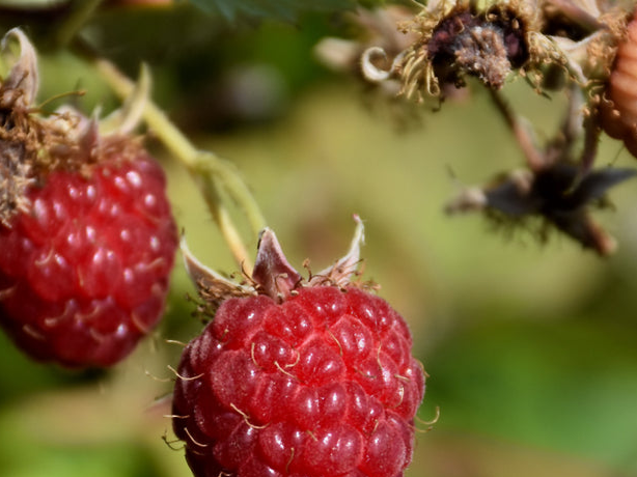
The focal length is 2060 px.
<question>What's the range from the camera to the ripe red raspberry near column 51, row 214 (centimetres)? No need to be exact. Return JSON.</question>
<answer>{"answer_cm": 16}</answer>
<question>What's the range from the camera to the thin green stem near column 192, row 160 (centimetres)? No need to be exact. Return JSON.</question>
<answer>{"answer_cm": 16}</answer>
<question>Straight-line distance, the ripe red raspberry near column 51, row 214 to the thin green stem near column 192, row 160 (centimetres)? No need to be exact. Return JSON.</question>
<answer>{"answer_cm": 1}</answer>
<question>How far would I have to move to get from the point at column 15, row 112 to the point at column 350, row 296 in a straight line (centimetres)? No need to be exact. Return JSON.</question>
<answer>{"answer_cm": 3}</answer>
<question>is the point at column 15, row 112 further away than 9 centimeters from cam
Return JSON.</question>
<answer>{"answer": true}</answer>
